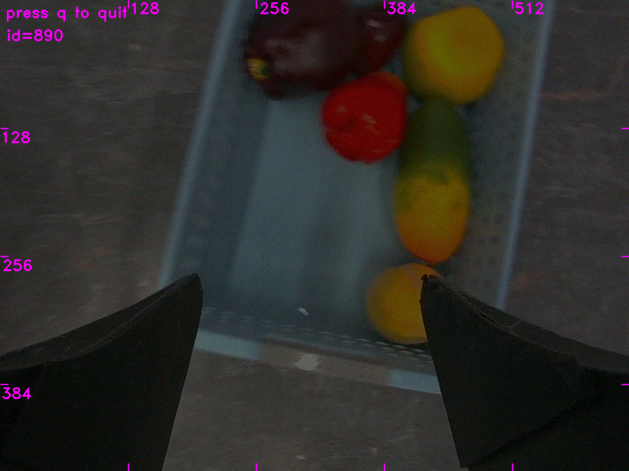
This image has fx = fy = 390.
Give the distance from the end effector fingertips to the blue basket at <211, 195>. It measures 0.123 m.
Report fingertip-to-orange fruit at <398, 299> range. About 0.134 m.
